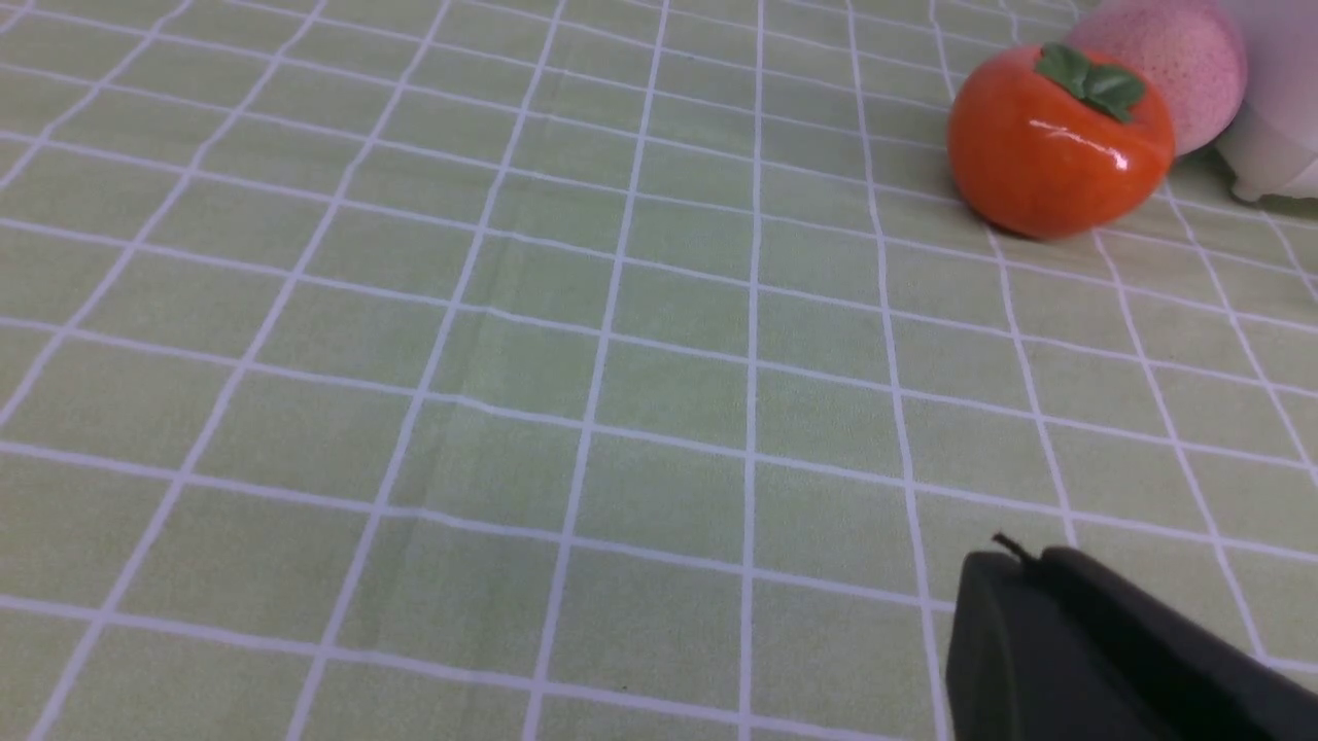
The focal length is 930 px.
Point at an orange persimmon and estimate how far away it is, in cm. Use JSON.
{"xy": [1059, 125], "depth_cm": 32.2}
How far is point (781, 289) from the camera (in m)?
0.338
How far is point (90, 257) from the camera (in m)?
0.276
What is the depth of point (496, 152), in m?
0.360
